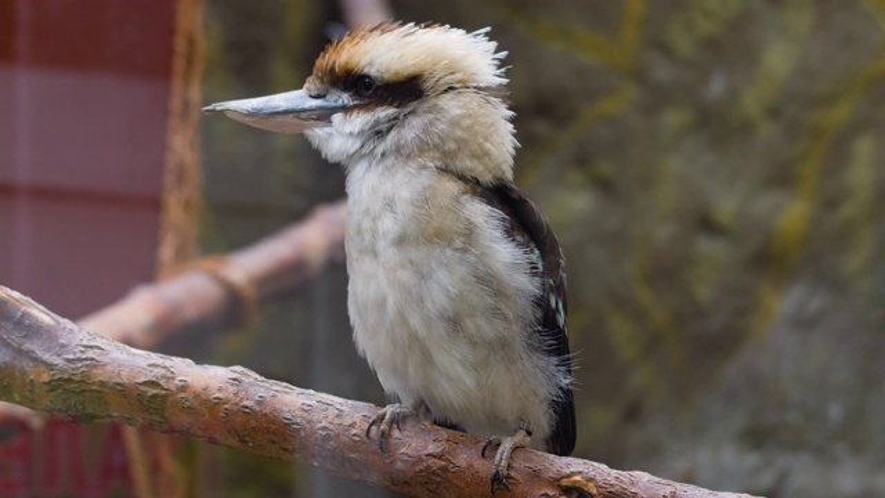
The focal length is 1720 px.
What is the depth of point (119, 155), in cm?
102.5
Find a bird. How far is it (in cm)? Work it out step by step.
Location: (440, 233)
Edge pixels: (365, 29), (506, 486)
Size in the image = √((506 - 365)² + (486 - 29)²) = 478 px
Actual size ≈ 25.0 cm
Distance from the camera = focal length · actual size / size in the image = 1720 · 25.0 / 478 = 90.0 cm
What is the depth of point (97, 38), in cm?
95.5
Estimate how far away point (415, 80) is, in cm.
90.2
